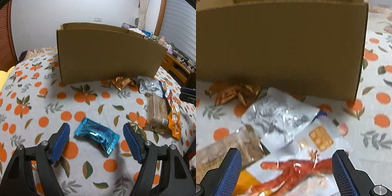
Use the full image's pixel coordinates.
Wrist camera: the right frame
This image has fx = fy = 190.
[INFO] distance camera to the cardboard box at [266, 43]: 19.8 cm
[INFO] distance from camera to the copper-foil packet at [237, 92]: 23.9 cm
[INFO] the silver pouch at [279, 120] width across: 5.7 cm
